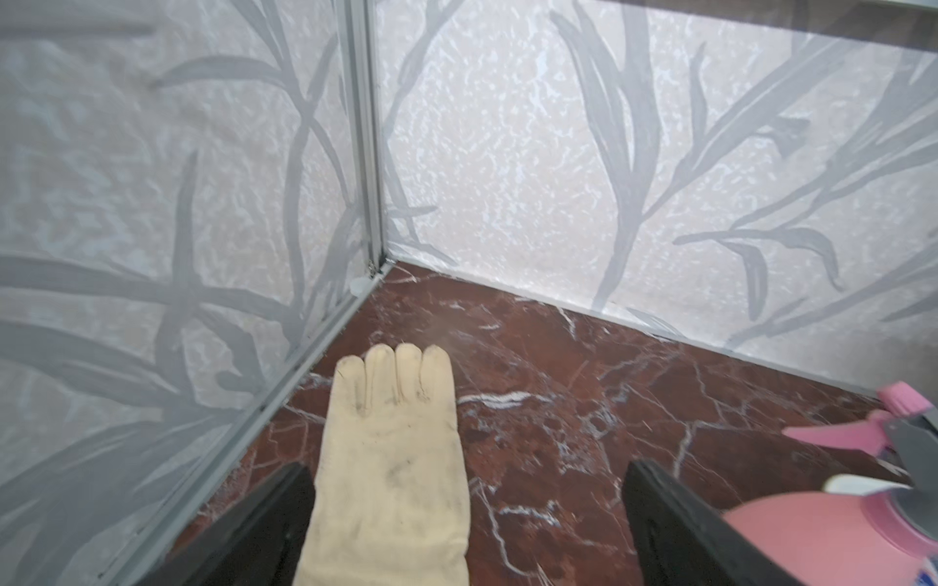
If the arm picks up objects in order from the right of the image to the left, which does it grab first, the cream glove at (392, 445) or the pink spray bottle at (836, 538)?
the pink spray bottle
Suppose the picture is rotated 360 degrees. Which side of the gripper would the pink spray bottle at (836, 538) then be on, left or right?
right
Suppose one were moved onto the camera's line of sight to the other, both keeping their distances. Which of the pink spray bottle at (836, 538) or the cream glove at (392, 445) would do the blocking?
the pink spray bottle
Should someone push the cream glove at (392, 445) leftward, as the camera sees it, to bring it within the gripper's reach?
no
